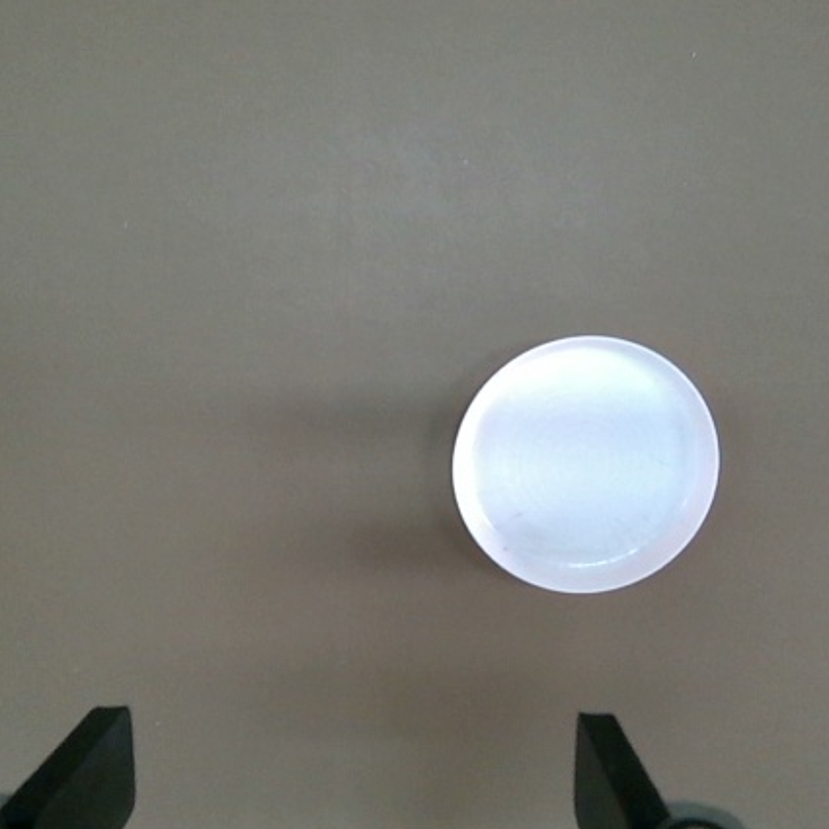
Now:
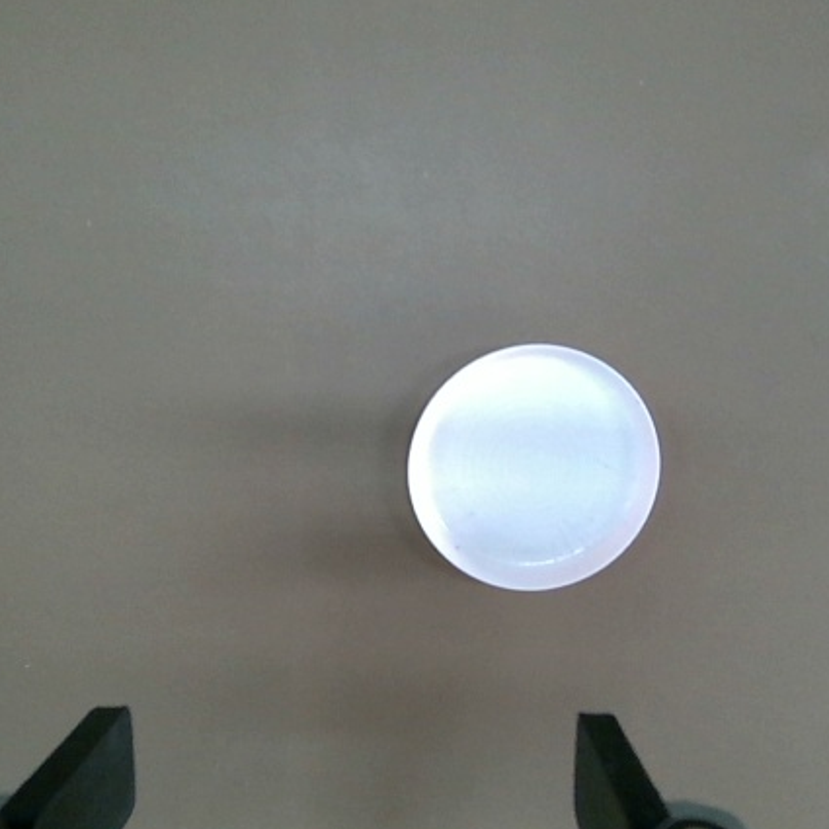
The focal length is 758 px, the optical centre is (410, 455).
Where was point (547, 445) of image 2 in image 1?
[597, 441]
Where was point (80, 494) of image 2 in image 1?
[124, 497]
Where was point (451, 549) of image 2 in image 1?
[498, 550]
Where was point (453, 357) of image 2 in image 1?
[498, 351]
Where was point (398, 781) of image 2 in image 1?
[448, 785]
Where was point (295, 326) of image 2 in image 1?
[334, 323]
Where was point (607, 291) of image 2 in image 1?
[660, 278]
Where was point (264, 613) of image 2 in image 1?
[308, 615]
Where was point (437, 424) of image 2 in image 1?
[482, 420]
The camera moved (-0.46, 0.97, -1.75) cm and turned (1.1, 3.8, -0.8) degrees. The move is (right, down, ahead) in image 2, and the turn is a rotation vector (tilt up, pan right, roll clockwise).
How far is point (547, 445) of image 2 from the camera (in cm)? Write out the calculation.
In image 1: (597, 441)
Lens distortion: small
Without the rotation = (597, 441) rotated by (-1.1, -3.8, 0.8) degrees = (545, 458)
Parallax in y = 458 − 445 = 13 px
Pixels from centre = 458 − 455 = 3 px
Depth = (focal length × move down − pixels from centre × move ahead) ÷ parallax = (758 × 0.97 − 3 × (-1.75)) ÷ 13 = (735.26 − (-5.25)) ÷ 13 = 740.51 ÷ 13 = 57.0 cm
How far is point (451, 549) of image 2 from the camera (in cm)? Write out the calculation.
In image 1: (498, 550)
Lens distortion: small
Without the rotation = (498, 550) rotated by (-1.1, -3.8, 0.8) degrees = (446, 565)
Parallax in y = 565 − 549 = 16 px
Pixels from centre = 565 − 455 = 110 px
Depth = (focal length × move down − pixels from centre × move ahead) ÷ parallax = (758 × 0.97 − 110 × (-1.75)) ÷ 16 = (735.26 − (-192.5)) ÷ 16 = 927.76 ÷ 16 = 58.0 cm
